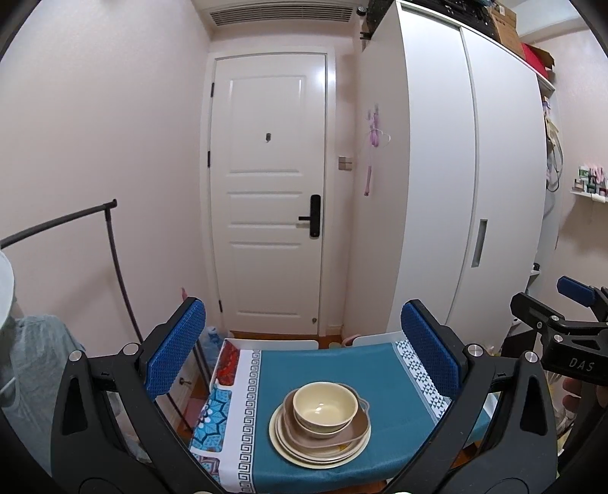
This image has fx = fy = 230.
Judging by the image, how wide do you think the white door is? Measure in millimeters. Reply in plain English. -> Something like 694 millimeters.
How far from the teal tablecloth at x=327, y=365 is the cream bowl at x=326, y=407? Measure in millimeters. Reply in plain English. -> About 159 millimeters.
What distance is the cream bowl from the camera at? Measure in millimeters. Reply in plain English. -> It's 370 millimeters away.
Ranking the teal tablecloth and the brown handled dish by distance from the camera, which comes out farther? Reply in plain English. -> The farther one is the teal tablecloth.
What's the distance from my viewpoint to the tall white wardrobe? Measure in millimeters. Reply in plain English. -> The camera is 659 millimeters from the tall white wardrobe.
